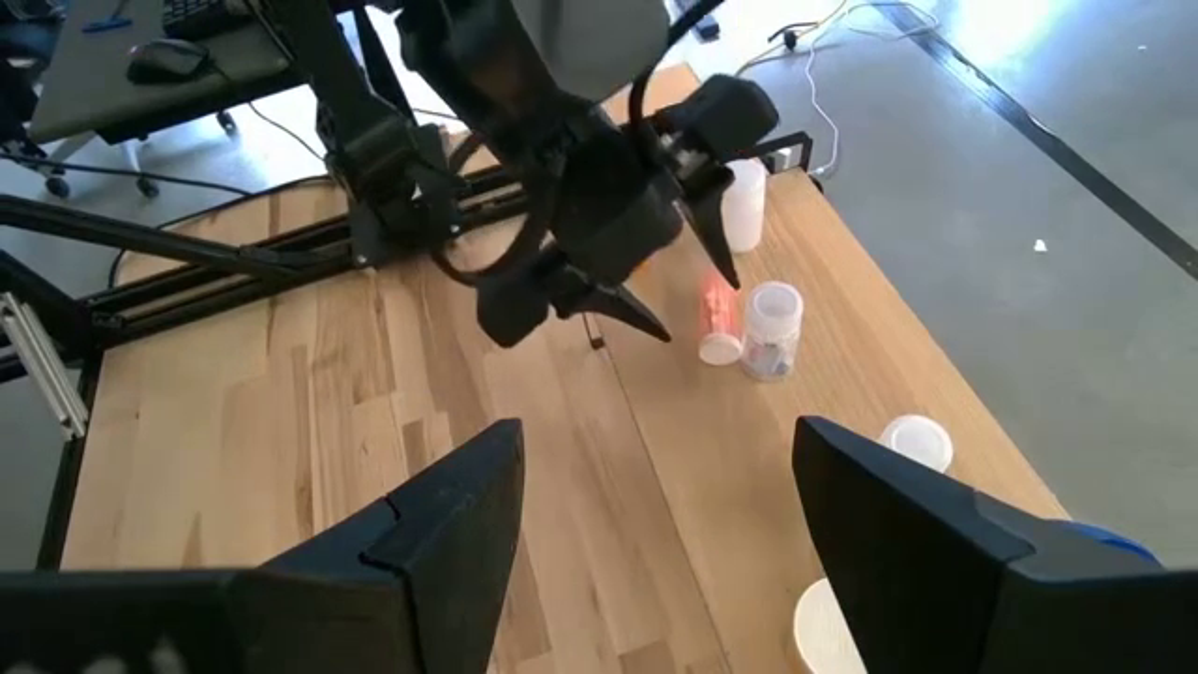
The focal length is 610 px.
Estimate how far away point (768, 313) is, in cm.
36.7
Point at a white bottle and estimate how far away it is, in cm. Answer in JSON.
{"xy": [742, 208], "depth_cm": 41.4}
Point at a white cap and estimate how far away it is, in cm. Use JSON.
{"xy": [918, 439], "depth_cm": 29.0}
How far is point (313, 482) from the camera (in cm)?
54.3
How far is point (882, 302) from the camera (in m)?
0.405
